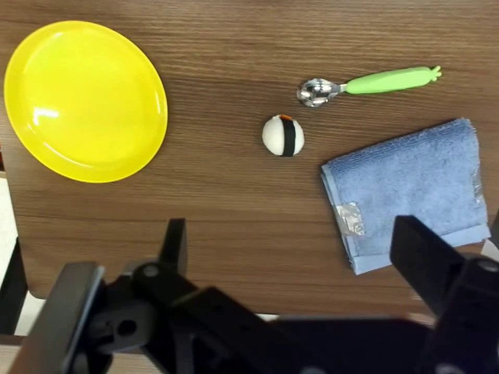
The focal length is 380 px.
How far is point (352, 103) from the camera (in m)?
0.445
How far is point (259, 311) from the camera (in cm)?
58.6
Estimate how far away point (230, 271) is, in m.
0.555
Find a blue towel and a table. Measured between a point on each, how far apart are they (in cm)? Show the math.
Blue towel: pixel (406, 181), depth ≈ 46.0 cm
Table: pixel (235, 208), depth ≈ 51.0 cm
Offset in the image plane ≈ 20.9 cm
Depth offset = 51.0 - 46.0 = 5.0 cm
Straight-line distance = √(offset in the image plane² + depth offset²) = √(20.9² + 5.0²) = 21.5 cm
